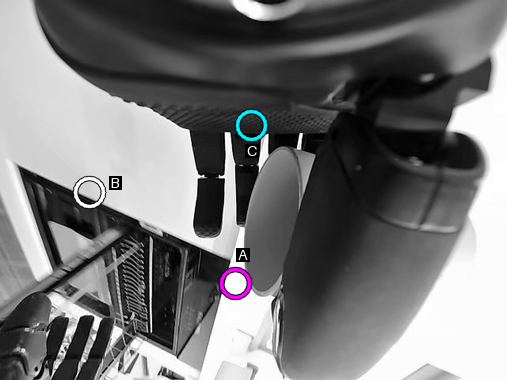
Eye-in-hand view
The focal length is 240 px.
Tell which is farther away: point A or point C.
point A
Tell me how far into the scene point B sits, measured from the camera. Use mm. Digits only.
545
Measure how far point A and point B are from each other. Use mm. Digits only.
399
